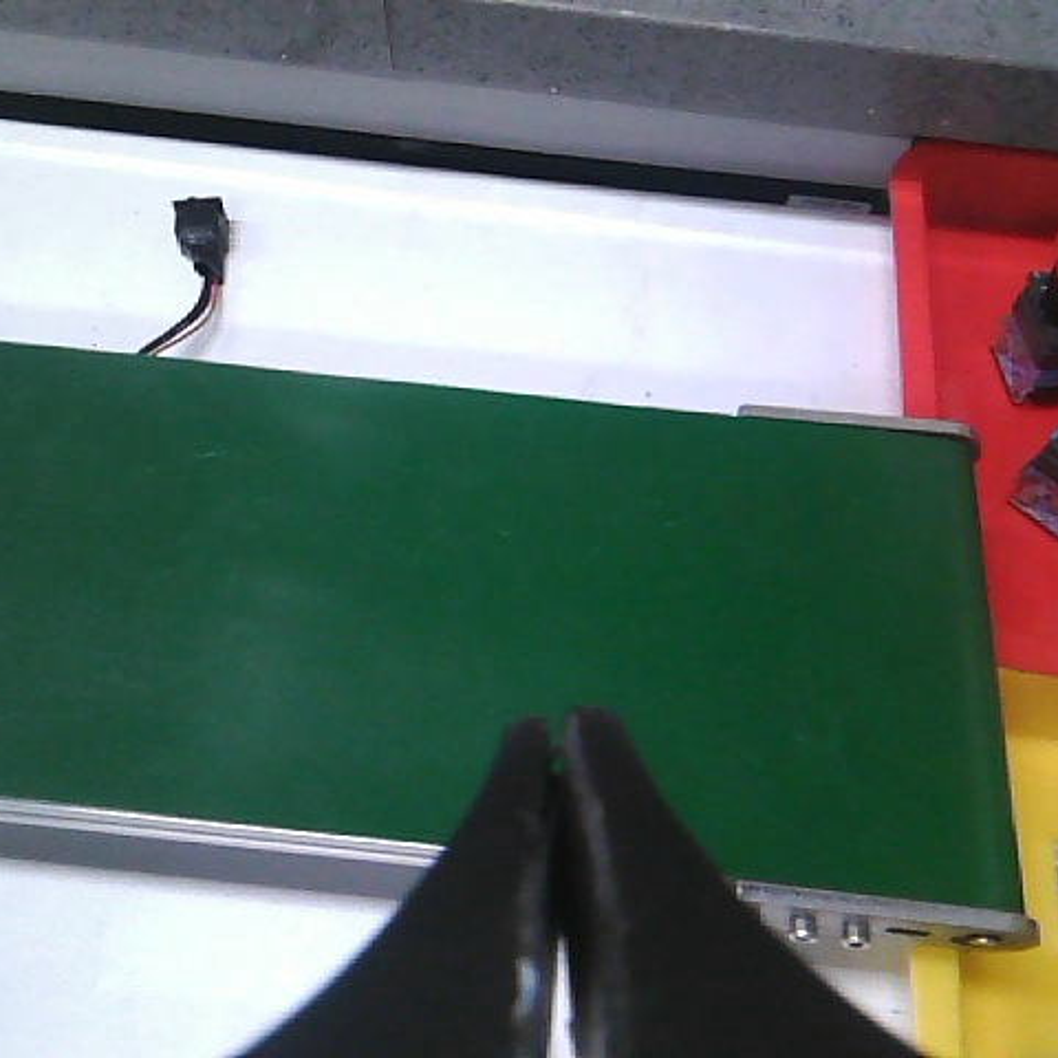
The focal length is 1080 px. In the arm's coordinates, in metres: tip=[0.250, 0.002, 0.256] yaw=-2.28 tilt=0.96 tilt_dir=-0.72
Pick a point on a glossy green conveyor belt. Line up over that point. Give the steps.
Glossy green conveyor belt: pixel (164, 585)
Where the gripper would land: (578, 1050)
Offset right in the picture ≈ -0.118 m
Offset up in the picture ≈ 0.122 m
Picture right, in the arm's axes = (cos(yaw), sin(yaw)) = (cos(-2.28), sin(-2.28)) = (-0.651, -0.759)
Picture up, in the arm's axes = (-sin(yaw), cos(yaw)) = (0.759, -0.651)
Move = offset right * picture right + offset up * picture up = -0.118 * (-0.651, -0.759) + 0.122 * (0.759, -0.651) = (0.169, 0.010) m
Goal = tip + move = (0.250, 0.002) + (0.169, 0.010) = (0.419, 0.012) m
Length of the move = sqrt(0.169^2 + 0.010^2) = 0.169 m
Lined up to begin with (within 0.02 m)? 0.169 >= 0.02, so no
